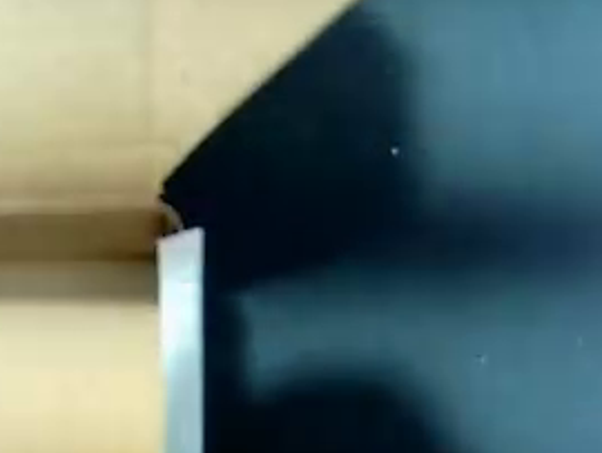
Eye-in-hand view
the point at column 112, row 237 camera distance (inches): 3.9
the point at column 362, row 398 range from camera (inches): 4.3
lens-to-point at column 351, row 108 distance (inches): 4.6
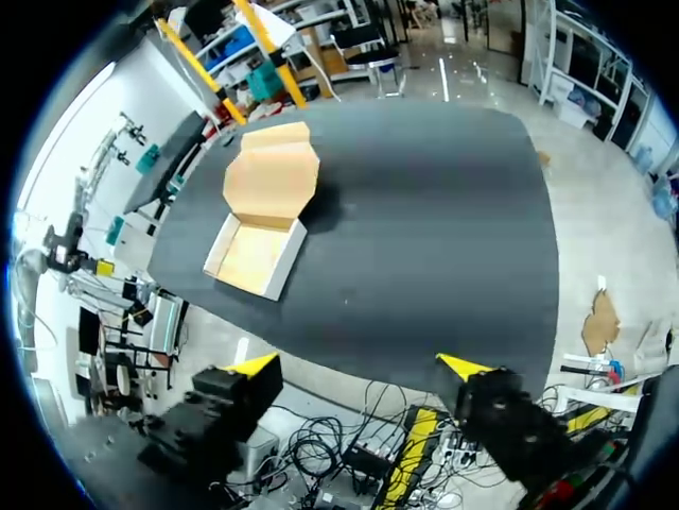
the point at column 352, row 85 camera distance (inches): 78.9
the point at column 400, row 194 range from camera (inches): 15.0
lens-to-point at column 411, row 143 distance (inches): 16.6
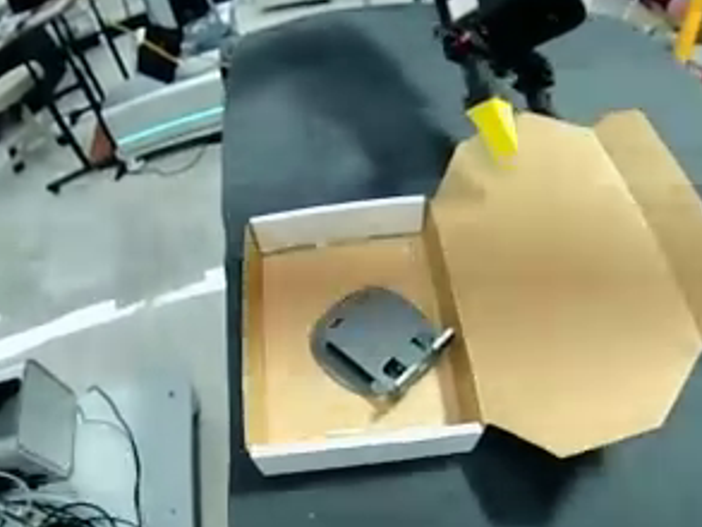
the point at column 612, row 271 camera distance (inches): 11.9
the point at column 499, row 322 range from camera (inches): 12.8
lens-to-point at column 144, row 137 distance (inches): 67.1
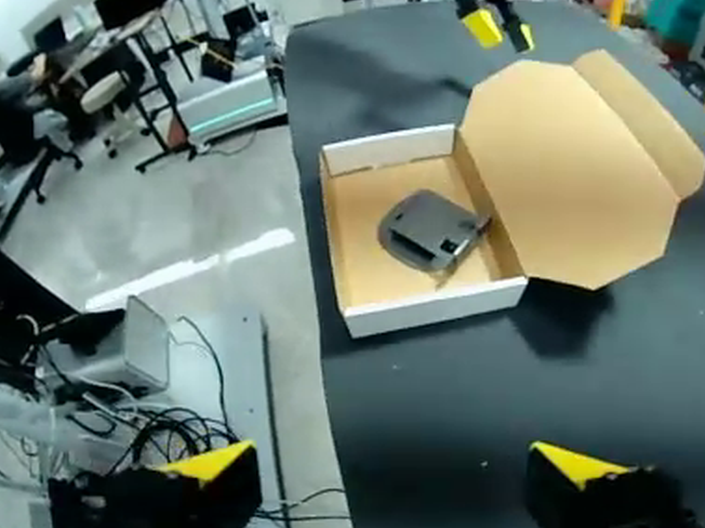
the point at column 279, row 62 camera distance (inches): 69.0
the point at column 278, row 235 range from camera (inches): 55.4
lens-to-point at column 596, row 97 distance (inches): 11.9
